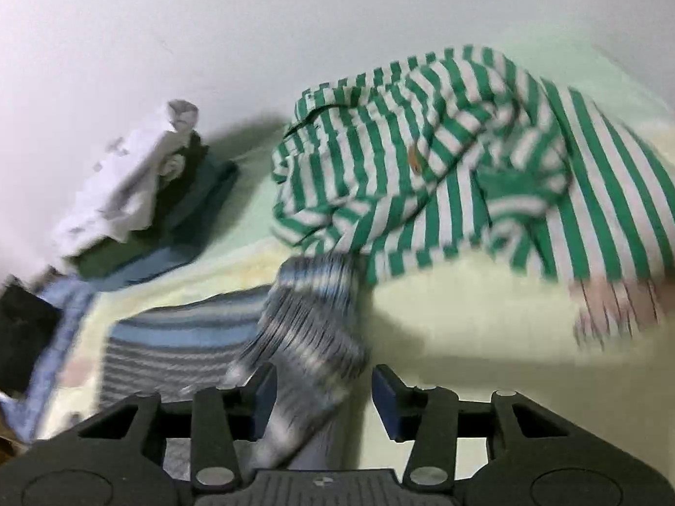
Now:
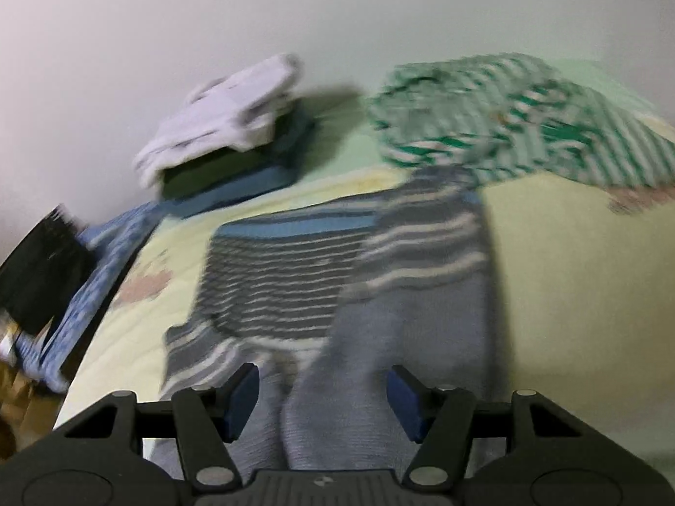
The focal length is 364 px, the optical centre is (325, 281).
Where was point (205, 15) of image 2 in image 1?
[106, 63]
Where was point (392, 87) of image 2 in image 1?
[294, 125]
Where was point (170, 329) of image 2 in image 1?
hidden
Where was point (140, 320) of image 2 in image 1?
[70, 411]
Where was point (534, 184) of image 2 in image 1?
[452, 279]
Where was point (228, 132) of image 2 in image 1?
[103, 222]
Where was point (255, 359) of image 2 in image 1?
hidden
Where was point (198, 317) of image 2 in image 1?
hidden
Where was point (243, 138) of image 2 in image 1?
[114, 230]
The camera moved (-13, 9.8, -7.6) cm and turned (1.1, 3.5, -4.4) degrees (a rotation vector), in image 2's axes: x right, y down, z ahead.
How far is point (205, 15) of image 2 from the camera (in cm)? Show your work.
Match in image 1: (106, 63)
Lens distortion: too large to triangulate
Depth: about 46.7 cm
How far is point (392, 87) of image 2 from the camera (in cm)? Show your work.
Match in image 1: (294, 125)
Lens distortion: too large to triangulate
Depth: about 42.2 cm
